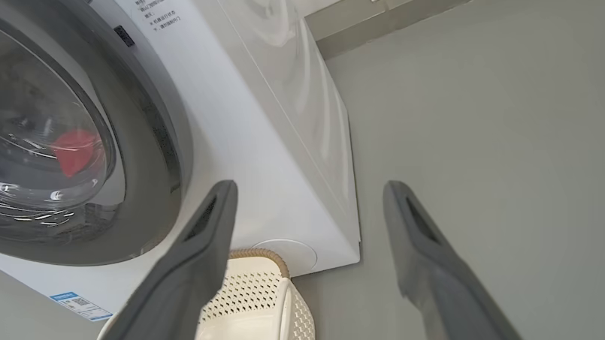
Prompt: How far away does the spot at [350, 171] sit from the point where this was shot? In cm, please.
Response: 74.2 cm

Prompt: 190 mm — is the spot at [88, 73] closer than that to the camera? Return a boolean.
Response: False

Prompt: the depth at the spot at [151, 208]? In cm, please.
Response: 44.1 cm

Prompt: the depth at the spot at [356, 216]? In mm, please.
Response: 654 mm

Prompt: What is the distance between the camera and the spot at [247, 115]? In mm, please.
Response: 395 mm

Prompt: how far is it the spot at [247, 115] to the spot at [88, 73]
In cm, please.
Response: 15.3 cm

